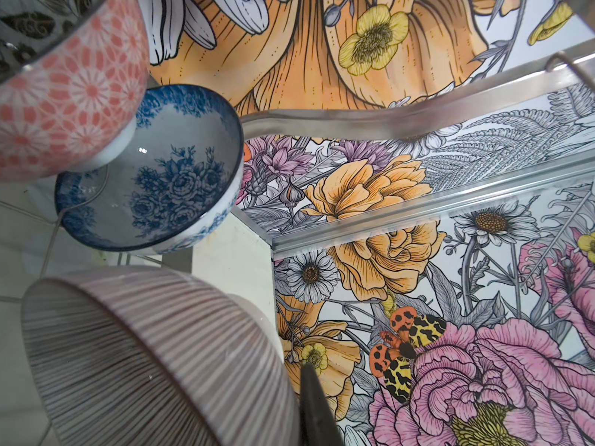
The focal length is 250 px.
<question>Which is the closer of the two, point 36,139 or the blue-and-white floral bowl at 176,185?</question>
<answer>Of point 36,139 and the blue-and-white floral bowl at 176,185, the camera is closer to point 36,139.</answer>
<question>How far back from the lens is point 68,423?</question>
<answer>Seen from the camera, point 68,423 lies at a depth of 9.2 centimetres.</answer>
<question>How far do you reckon point 363,372 is from the blue-and-white floral bowl at 176,185?</question>
<answer>The Euclidean distance from point 363,372 to the blue-and-white floral bowl at 176,185 measures 45.3 centimetres.</answer>
<question>distance camera point 389,66</question>
<answer>Point 389,66 has a depth from the camera of 28.3 centimetres.</answer>
